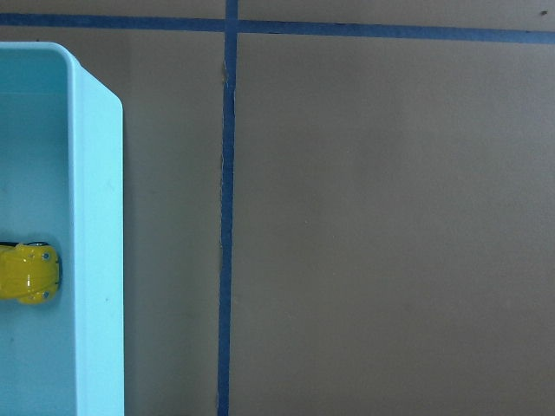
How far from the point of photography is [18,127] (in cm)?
33.2

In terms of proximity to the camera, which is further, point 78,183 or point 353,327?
point 353,327

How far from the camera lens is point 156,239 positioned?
344 mm

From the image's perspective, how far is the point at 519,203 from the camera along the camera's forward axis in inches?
13.60

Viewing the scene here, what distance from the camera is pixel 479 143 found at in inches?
13.43

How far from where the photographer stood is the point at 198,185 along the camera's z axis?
1.119ft

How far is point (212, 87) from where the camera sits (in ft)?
1.099

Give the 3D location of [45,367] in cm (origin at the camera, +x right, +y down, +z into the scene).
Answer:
(-20.3, 14.0, 34.7)

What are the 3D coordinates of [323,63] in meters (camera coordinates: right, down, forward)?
(0.038, -0.120, 0.335)

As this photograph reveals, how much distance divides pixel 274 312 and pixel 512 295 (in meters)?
0.210

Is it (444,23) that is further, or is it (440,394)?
(440,394)

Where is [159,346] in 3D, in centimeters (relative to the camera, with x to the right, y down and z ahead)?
(-10.4, 12.2, 35.1)

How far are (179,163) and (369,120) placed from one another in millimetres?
165

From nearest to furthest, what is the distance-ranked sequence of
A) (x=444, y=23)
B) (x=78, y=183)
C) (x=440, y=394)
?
1. (x=78, y=183)
2. (x=444, y=23)
3. (x=440, y=394)

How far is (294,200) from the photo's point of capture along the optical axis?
34.3 centimetres

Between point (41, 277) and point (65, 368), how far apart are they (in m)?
0.088

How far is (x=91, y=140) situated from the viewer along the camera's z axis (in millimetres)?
266

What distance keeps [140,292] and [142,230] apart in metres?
0.054

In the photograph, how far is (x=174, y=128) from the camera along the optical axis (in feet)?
1.106

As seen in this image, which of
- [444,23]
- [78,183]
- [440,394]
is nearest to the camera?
[78,183]

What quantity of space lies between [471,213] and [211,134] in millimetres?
233

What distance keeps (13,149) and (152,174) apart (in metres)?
0.116
